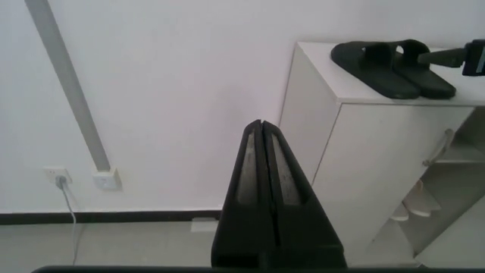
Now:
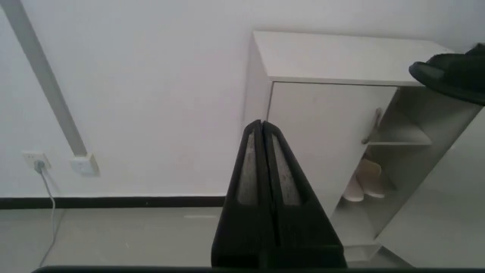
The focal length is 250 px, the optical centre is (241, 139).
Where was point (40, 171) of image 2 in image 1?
[61, 187]
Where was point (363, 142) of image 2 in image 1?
[424, 164]
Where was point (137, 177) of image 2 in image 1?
[161, 191]
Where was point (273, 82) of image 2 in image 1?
[342, 103]
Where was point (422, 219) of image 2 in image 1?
[474, 241]
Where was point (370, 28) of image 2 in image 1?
[421, 36]
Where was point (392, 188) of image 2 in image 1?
[436, 205]
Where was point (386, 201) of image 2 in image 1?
[427, 218]
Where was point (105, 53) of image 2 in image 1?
[137, 66]
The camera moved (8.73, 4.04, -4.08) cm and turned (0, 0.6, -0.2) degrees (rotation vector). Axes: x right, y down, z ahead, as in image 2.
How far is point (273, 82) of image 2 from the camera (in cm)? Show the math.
Match in image 1: (342, 103)
Lens distortion: small
With the camera's turn undone = (342, 103) rotated by (0, -0.6, 0.2) degrees = (339, 103)
Disparity in x = 339 - 273 = 66 px
Pixels from centre = 339 - 241 = 98 px
Depth = (focal length × move right - pixels from centre × move ahead) / disparity = (250 × 8.73 - 98 × (-4.08)) / 66 = (2182.5 - (-399.84)) / 66 = 2582.34 / 66 = 39.1 cm
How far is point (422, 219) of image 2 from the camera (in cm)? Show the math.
Match in image 1: (474, 241)
Lens distortion: small
With the camera's turn undone = (474, 241) rotated by (0, -0.6, 0.2) degrees = (469, 241)
Disparity in x = 469 - 422 = 47 px
Pixels from centre = 469 - 241 = 228 px
Depth = (focal length × move right - pixels from centre × move ahead) / disparity = (250 × 8.73 - 228 × (-4.08)) / 47 = (2182.5 - (-930.24)) / 47 = 3112.74 / 47 = 66.2 cm
